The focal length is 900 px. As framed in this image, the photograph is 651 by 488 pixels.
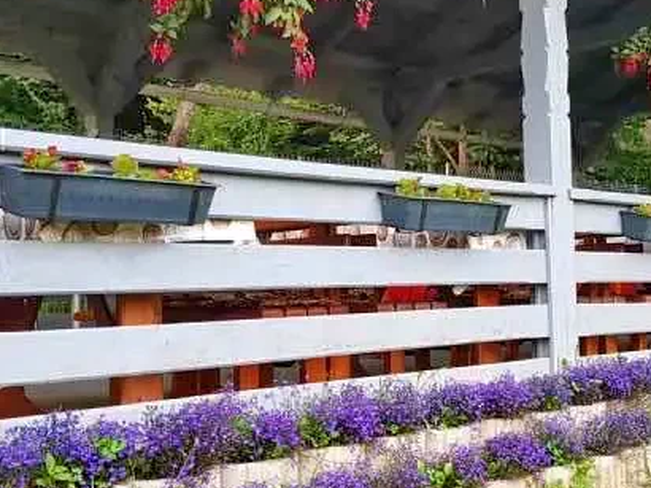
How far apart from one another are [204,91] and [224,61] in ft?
6.31

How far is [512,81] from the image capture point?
349 inches

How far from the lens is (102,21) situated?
6.37 meters

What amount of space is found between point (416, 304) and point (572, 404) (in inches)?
31.2

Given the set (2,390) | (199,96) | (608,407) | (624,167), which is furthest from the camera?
(624,167)

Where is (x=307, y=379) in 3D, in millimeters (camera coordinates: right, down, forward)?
(-62, 492, 3292)

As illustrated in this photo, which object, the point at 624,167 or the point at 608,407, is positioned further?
the point at 624,167

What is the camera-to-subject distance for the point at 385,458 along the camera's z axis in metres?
2.97

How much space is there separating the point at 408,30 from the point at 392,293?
166 inches

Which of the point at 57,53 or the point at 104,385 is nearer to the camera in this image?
the point at 104,385

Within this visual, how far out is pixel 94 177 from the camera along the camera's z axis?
2472mm

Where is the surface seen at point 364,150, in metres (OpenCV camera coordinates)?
(0.63, -1.47, 14.30)

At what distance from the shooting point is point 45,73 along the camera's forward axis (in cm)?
683

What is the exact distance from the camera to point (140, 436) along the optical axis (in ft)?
8.44

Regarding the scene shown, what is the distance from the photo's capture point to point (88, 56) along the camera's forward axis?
262 inches

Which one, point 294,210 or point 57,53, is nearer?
point 294,210

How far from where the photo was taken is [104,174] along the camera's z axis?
2.53 meters

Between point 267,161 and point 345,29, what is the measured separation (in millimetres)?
4379

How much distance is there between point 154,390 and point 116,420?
0.91 feet

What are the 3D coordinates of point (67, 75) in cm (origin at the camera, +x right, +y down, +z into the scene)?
(-177, -116, 654)

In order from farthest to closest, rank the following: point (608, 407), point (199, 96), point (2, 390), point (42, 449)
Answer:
point (199, 96), point (608, 407), point (2, 390), point (42, 449)

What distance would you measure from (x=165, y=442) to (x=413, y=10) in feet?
16.7

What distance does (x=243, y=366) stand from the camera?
307 centimetres
